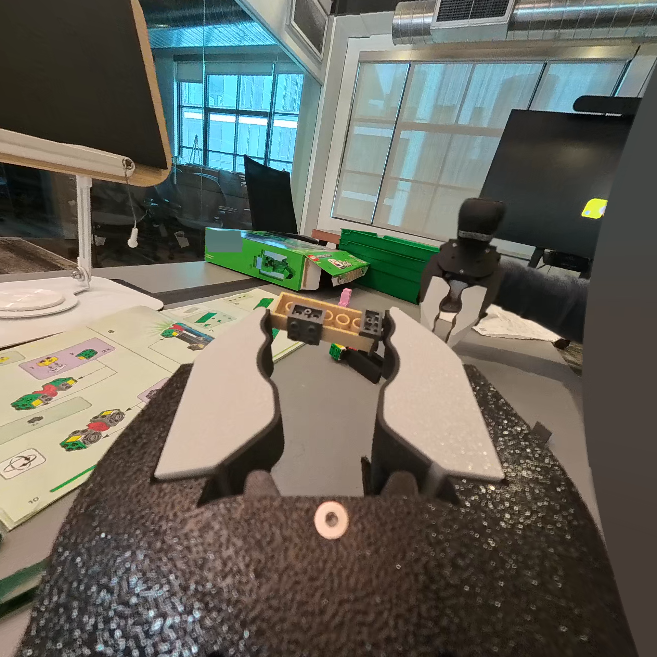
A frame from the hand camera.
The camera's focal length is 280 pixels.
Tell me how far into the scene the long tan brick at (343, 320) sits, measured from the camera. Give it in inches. About 5.2 inches.
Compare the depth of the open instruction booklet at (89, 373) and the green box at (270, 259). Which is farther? The green box.
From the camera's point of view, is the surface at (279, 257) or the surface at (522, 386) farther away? The surface at (279, 257).
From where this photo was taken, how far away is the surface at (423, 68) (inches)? About 138.2 inches.
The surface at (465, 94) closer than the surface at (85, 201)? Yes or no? No.
